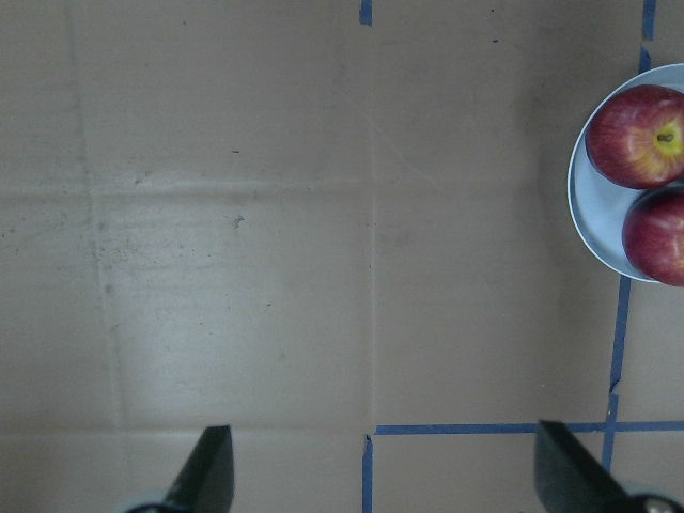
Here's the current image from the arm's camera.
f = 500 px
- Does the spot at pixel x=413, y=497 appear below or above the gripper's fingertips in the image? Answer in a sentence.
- The spot at pixel x=413, y=497 appears below the gripper's fingertips in the image.
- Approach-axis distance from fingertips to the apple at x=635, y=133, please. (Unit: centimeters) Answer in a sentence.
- Only counting the approach direction, the apple at x=635, y=133 is forward of the fingertip plane by 21.9 cm.
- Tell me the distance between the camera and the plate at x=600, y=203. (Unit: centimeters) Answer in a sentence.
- The distance from the camera to the plate is 43.4 cm.
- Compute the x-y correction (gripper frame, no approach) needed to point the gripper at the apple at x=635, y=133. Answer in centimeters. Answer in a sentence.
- The sideways and vertical offset from the gripper's axis to the apple at x=635, y=133 is 19.9 cm to the right and 12.8 cm up.
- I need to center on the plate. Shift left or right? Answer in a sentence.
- To reach the plate, the hand has to go right.
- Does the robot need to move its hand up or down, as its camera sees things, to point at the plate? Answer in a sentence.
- To line up on the plate, the camera view shows the gripper should go up.
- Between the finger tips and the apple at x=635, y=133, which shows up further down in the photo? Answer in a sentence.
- In the photo, the finger tips appear further down.
